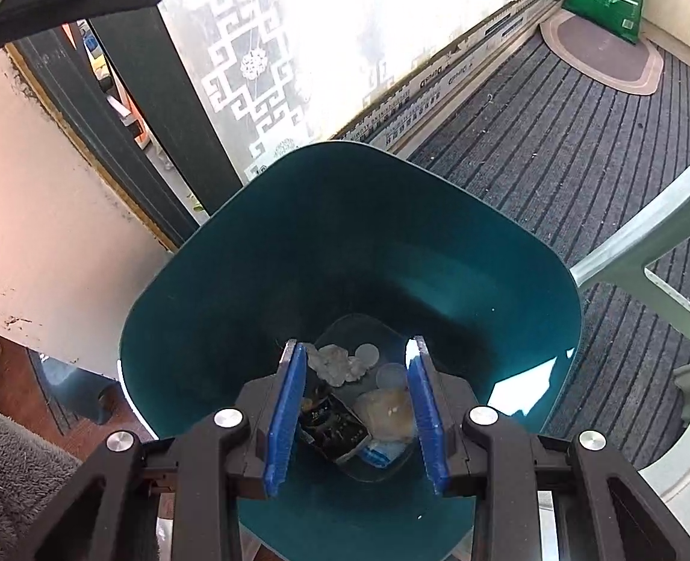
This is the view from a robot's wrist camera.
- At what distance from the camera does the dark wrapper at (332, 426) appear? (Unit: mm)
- 393 millimetres
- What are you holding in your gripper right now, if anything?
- Nothing, it's empty
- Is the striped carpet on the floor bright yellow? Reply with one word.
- No
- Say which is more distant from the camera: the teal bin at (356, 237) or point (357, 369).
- Point (357, 369)
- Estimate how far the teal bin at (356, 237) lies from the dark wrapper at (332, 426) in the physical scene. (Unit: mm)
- 218 millimetres
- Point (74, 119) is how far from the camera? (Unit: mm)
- 164 millimetres
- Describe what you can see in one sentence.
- My open gripper with blue pads is above a dark teal bin with some rubbish at the bottom, beside a pale plastic chair and a grey striped carpet.
